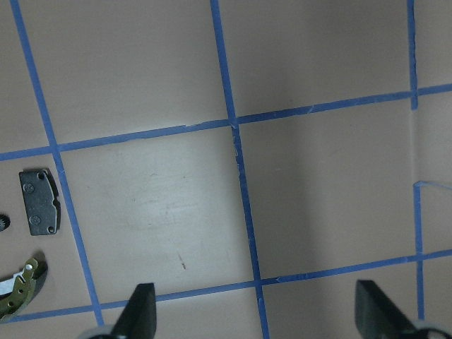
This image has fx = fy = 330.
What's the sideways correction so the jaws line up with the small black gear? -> Left 32 cm
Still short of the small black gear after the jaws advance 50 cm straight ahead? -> Nope
